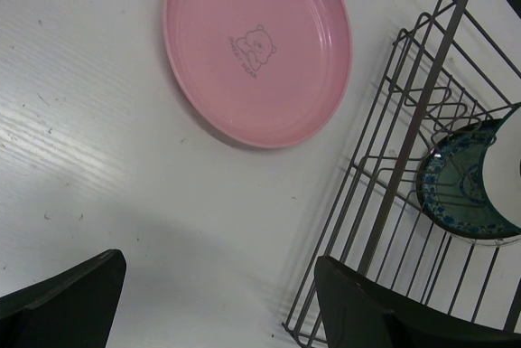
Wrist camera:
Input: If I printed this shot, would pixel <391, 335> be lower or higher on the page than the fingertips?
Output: In the shot, pixel <391, 335> appears lower than the fingertips.
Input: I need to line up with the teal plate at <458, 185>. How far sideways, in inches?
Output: That's 11.0in right.
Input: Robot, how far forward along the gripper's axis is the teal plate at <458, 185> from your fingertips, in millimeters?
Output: It's 225mm.
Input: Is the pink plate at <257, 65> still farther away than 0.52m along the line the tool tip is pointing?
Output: no
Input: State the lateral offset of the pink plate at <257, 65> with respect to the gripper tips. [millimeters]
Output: Around 29mm right.
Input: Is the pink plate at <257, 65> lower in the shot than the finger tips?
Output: No.
